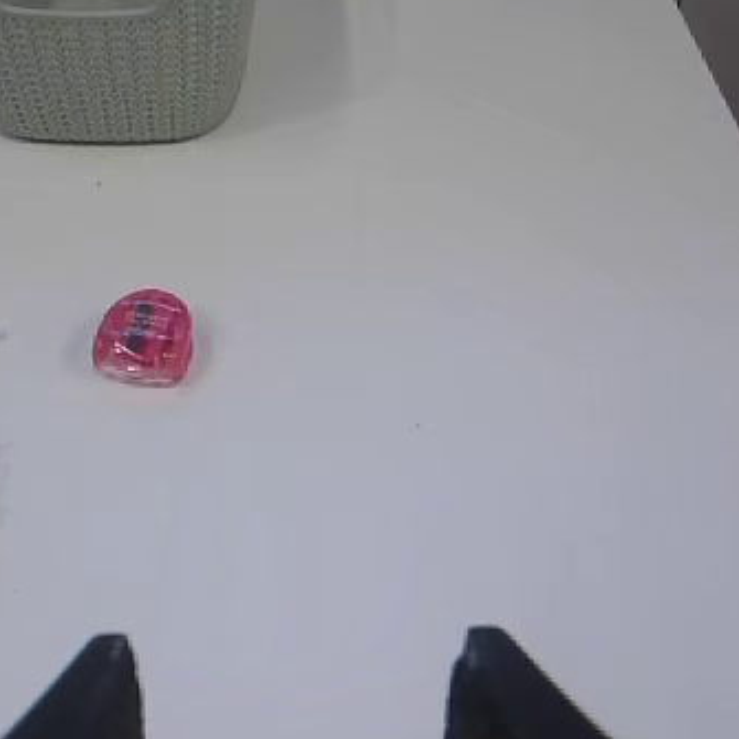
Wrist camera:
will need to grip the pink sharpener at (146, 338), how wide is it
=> 3.9 centimeters.
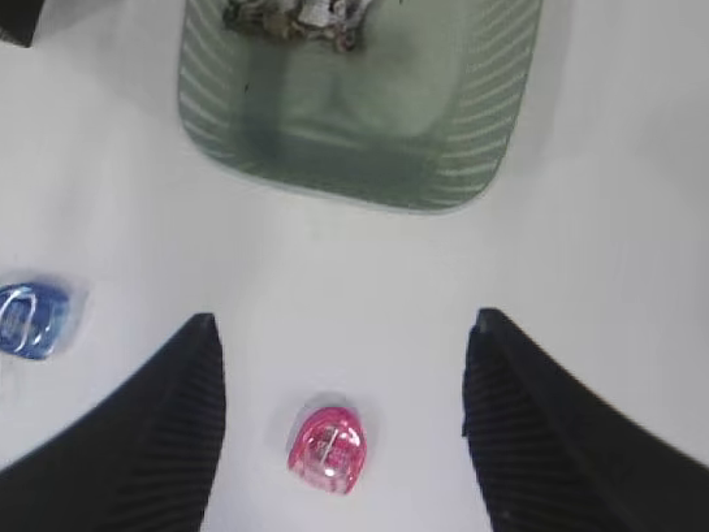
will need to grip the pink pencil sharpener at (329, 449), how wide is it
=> 4.1 centimeters.
